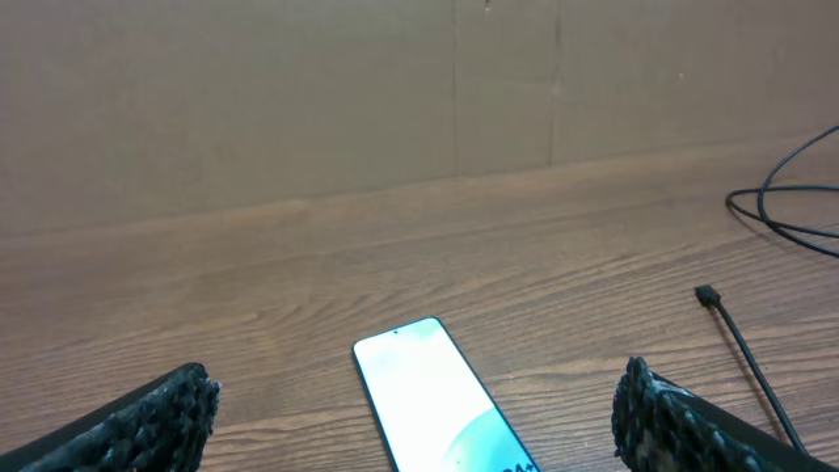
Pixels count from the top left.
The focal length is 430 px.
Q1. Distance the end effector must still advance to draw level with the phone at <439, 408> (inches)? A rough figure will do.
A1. 5

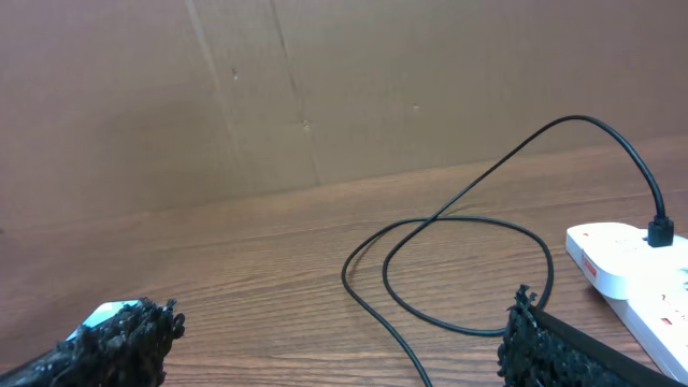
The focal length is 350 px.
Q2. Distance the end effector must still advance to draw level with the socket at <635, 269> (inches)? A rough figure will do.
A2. 5

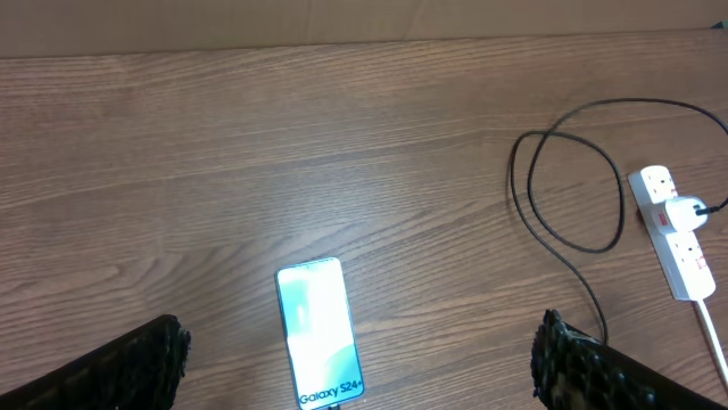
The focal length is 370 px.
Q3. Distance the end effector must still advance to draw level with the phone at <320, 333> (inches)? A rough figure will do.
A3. 10

